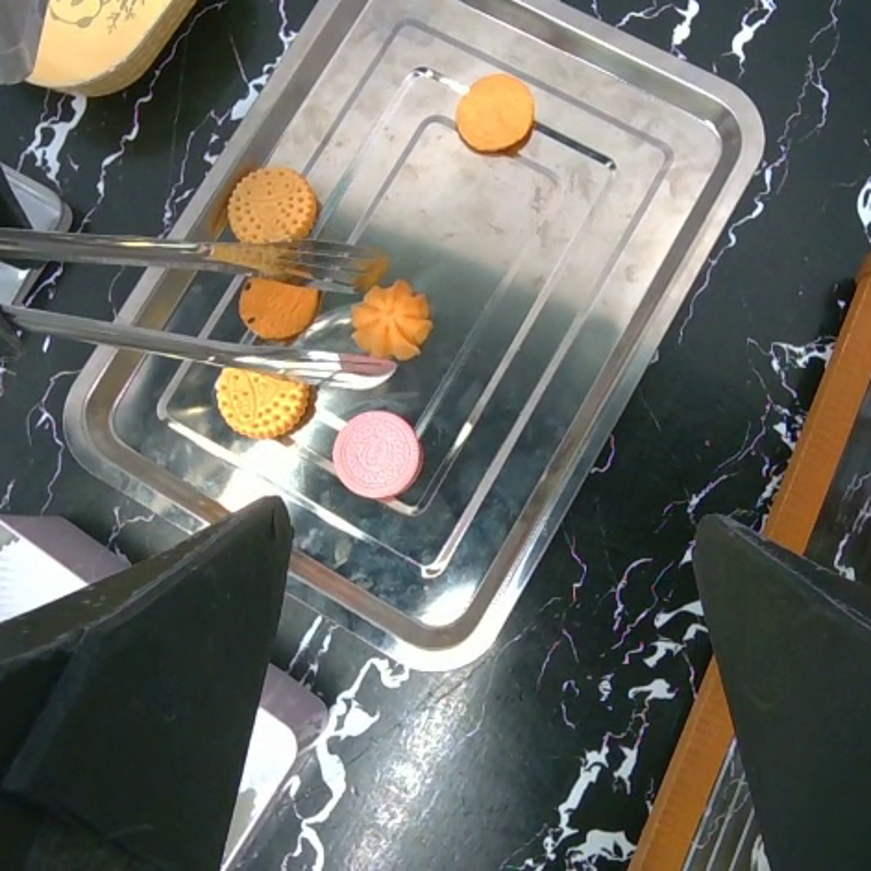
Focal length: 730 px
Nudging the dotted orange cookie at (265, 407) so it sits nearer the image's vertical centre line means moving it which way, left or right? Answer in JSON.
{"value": "right"}

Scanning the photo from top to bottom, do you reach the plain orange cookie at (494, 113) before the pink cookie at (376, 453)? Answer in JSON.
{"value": "yes"}

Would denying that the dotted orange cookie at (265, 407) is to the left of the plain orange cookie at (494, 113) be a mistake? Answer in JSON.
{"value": "yes"}

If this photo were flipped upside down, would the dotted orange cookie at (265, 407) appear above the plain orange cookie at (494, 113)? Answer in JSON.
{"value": "yes"}

